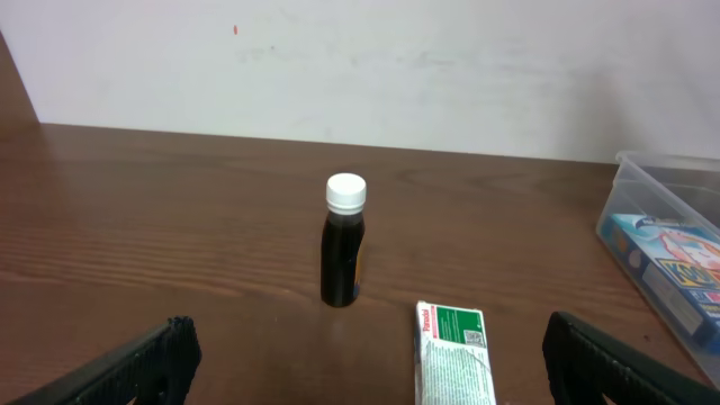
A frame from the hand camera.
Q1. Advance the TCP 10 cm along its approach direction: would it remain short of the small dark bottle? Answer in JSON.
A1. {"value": true}

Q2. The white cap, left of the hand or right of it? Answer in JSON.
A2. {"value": "left"}

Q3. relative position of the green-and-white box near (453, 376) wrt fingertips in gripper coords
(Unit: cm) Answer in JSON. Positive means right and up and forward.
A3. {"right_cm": 5.9, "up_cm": -13.0, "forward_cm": 9.0}

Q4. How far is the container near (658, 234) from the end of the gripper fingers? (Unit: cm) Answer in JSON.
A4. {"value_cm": 38.8}

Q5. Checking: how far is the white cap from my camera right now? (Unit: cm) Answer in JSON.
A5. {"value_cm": 27.1}

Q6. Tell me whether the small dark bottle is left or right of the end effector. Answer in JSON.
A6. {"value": "left"}

